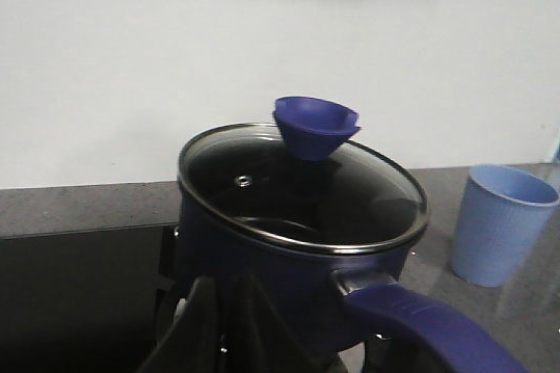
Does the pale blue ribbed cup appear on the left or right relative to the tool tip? right
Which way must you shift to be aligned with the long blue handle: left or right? right
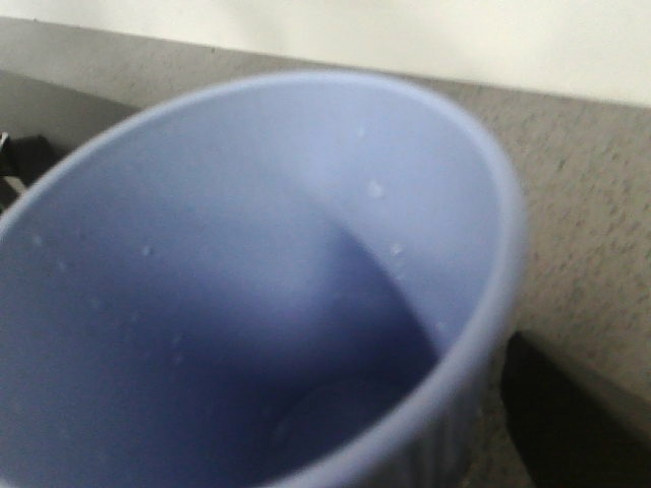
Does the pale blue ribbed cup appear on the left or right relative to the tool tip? left
